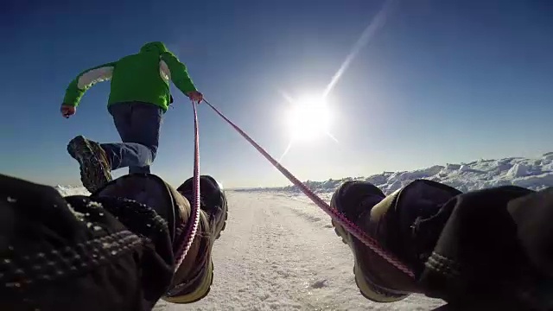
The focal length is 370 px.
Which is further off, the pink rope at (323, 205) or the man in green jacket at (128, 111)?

the man in green jacket

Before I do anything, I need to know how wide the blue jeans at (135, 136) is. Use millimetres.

approximately 471 mm

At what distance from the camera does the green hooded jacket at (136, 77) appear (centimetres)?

approximately 316.4 cm

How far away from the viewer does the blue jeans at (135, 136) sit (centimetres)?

approximately 310.5 cm

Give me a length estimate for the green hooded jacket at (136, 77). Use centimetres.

approximately 104.2 cm

